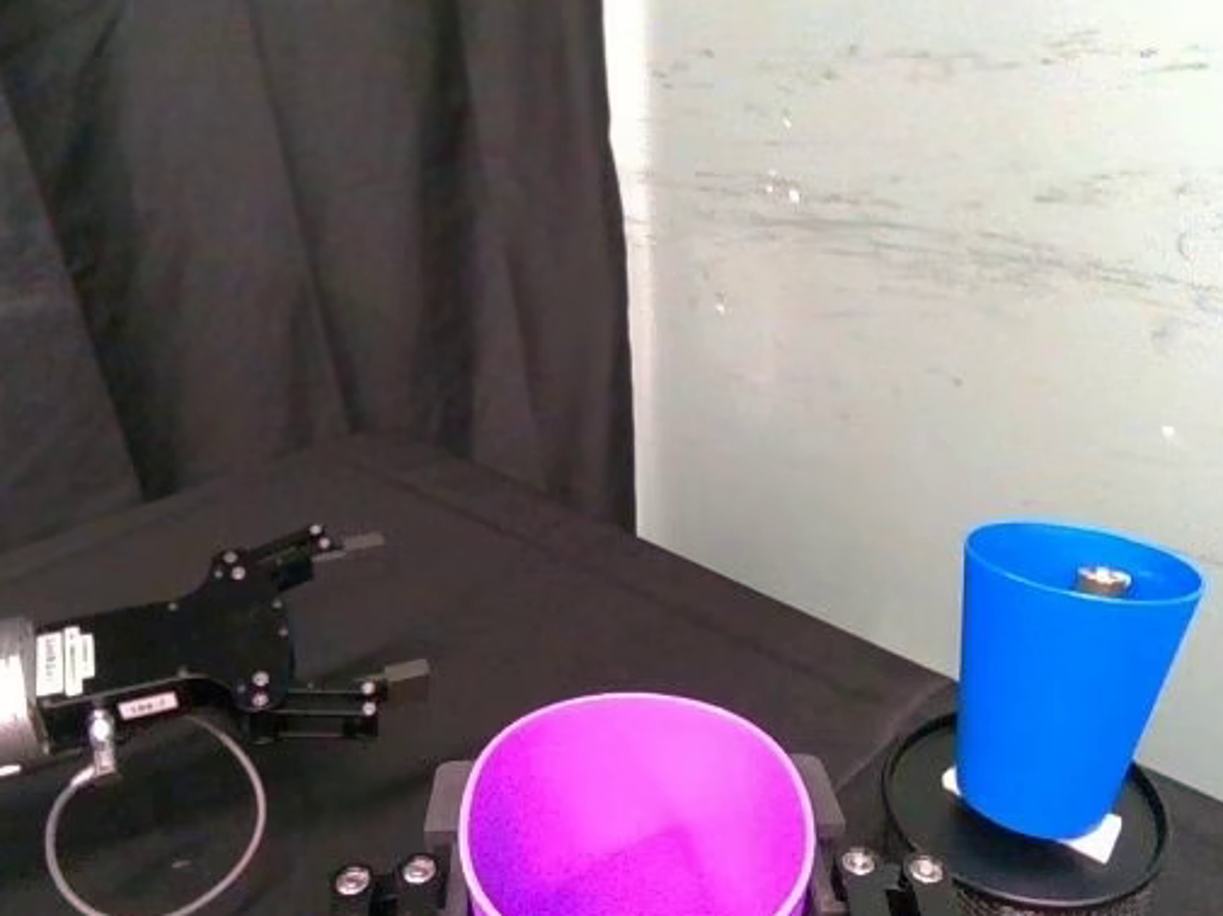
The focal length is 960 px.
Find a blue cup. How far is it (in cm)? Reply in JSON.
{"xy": [1069, 665], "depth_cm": 25.9}
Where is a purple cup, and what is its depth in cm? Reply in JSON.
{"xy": [638, 834], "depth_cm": 16.6}
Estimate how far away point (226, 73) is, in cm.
74.1
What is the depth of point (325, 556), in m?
0.446
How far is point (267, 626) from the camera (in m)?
0.403
